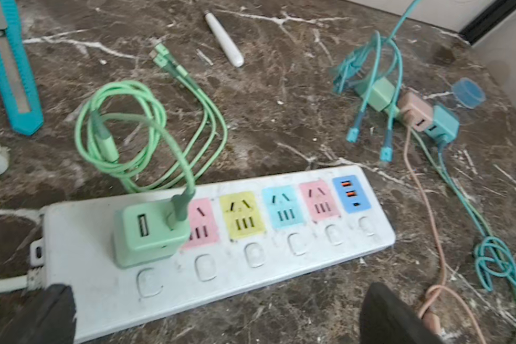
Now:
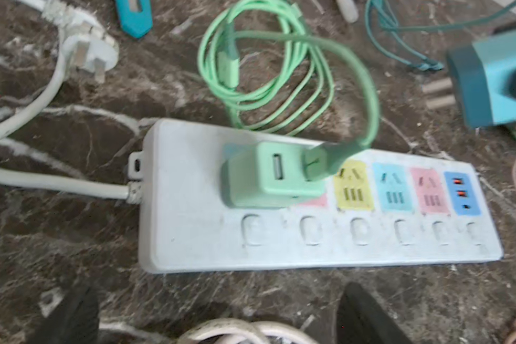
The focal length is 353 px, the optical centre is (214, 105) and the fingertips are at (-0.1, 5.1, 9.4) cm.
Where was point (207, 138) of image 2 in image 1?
[95, 211]
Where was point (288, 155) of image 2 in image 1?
[151, 213]
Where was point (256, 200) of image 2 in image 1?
[134, 258]
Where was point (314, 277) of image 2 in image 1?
[226, 307]
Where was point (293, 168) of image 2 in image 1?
[156, 222]
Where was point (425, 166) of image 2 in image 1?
[313, 178]
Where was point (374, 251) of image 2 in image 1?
[268, 269]
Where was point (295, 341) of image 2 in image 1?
out of view
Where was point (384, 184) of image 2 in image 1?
[274, 206]
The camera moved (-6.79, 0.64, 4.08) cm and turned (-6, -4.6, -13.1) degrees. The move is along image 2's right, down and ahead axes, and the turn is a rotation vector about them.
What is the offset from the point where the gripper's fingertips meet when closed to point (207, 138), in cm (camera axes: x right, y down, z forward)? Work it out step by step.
Same point in image 1: (95, 211)
Lens distortion: small
Without the rotation = (95, 211) rotated by (6, 4.6, 13.1) degrees = (112, 145)
Shift in x = 112 − 207 = -95 px
Pixels from centre = 112 − 214 = -102 px
Depth = (focal length × move right − pixels from centre × move ahead) / shift = (353 × (-6.79) − (-102) × 4.08) / (-95) = (-2396.87 − (-416.16)) / (-95) = -1980.71 / (-95) = 20.8 cm
Right of the camera = (x − centre x) × depth / focal length = (207 − 214) × 20.8 / 353 = -0.4 cm
Down from the camera = (y − centre y) × depth / focal length = (138 − 105) × 20.8 / 353 = 1.9 cm
From the fingertips = (right, down, depth) − fingertips = (-0.4, 1.9, 20.8) − (-0.1, 5.1, 9.4) = (-0.3, -3.2, 11.4) cm
Between the fingers? no
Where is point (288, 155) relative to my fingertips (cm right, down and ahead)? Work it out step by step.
Same point in image 1: (151, 213)
Lens distortion: small
Without the rotation = (151, 213) rotated by (6, 4.6, 13.1) degrees = (163, 160)
Shift in x = 163 − 288 = -125 px
Pixels from centre = 163 − 214 = -51 px
Depth = (focal length × move right − pixels from centre × move ahead) / shift = (353 × (-6.79) − (-51) × 4.08) / (-125) = (-2396.87 − (-208.08)) / (-125) = -2188.79 / (-125) = 17.5 cm
Right of the camera ≈ 3.7 cm
Down from the camera ≈ 2.3 cm
From the fingertips = (right, down, depth) − fingertips = (3.7, 2.3, 17.5) − (-0.1, 5.1, 9.4) = (3.8, -2.8, 8.1) cm
Between the fingers? no
